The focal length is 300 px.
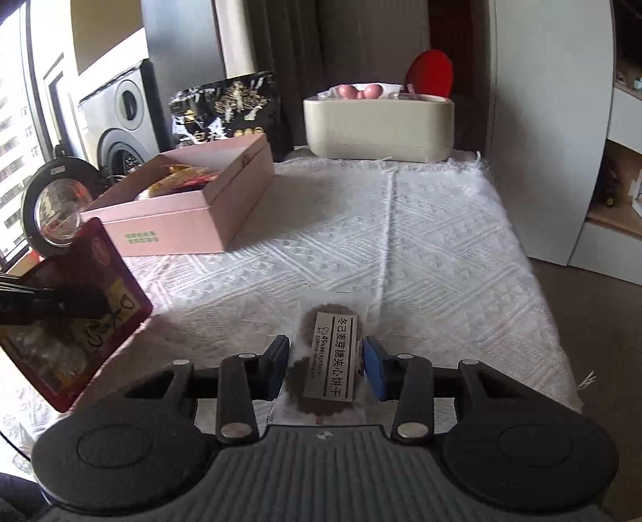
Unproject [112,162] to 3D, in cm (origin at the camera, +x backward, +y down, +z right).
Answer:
(-94.4, -45.4, -88.1)

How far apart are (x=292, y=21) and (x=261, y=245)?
629 mm

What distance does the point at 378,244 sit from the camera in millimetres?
266

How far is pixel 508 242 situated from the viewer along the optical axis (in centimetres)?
25.3

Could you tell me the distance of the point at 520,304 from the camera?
192 mm

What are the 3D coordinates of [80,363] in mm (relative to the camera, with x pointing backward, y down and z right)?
(-144, 61, -164)

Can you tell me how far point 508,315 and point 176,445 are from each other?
0.705ft

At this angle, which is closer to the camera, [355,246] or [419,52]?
[355,246]

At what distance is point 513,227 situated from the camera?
0.274 metres

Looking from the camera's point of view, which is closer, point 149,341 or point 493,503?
point 493,503

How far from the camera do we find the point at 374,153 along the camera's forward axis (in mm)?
430

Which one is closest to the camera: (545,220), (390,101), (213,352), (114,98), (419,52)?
(213,352)

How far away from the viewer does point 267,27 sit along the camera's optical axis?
470mm

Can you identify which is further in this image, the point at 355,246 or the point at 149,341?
the point at 355,246

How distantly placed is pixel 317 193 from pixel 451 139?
0.774 feet

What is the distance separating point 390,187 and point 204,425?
324mm

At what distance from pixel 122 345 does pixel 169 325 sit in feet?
0.154

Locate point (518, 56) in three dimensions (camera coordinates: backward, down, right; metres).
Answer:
(-0.581, -0.654, 0.587)

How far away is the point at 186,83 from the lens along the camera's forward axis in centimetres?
62.2

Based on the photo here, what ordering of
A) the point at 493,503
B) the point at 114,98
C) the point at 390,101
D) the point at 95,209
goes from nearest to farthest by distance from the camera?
1. the point at 493,503
2. the point at 95,209
3. the point at 390,101
4. the point at 114,98

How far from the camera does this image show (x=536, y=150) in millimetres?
745

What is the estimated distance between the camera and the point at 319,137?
1.439 ft

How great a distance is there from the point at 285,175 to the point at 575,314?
1.057 meters
